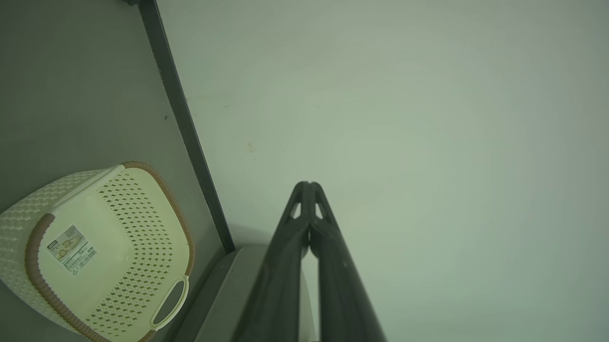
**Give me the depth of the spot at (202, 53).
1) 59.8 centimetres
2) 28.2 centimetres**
1

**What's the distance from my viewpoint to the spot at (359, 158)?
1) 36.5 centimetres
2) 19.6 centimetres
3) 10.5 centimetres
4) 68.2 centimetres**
4

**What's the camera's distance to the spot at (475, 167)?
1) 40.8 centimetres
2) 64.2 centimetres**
2

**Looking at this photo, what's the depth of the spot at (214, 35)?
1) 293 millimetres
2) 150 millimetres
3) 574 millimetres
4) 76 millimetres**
3

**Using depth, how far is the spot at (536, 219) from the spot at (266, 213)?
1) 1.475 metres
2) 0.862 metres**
2

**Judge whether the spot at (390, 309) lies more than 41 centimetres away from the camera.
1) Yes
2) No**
1

